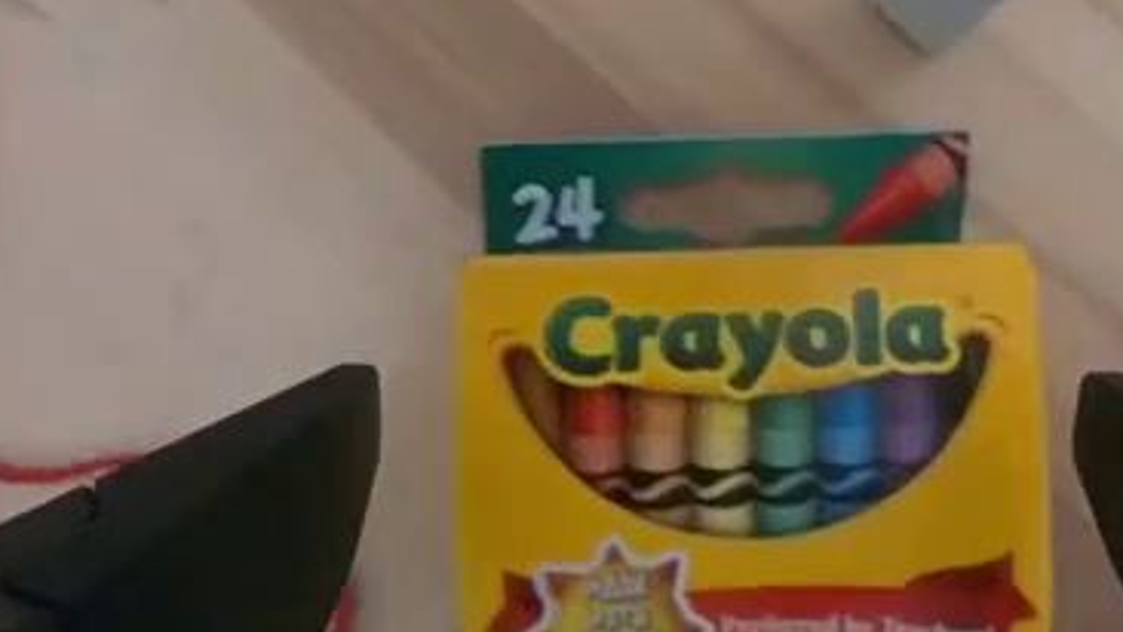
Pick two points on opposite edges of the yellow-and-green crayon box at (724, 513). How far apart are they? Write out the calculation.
Physical size ≈ 6.8 cm
Endpoints: (461, 513), (1047, 513)
Apparent size = 1047 - 461 = 586 px
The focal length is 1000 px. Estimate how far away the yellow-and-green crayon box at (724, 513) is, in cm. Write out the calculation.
Depth = focal length · physical size / apparent size = 1000 · 6.8 / 586 = 11.6 cm
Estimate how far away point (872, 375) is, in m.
0.116
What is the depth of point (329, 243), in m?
0.146
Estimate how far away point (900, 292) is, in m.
0.117
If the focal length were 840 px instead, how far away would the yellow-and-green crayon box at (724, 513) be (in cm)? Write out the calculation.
Depth = focal length · physical size / apparent size = 840 · 6.8 / 586 = 9.7 cm
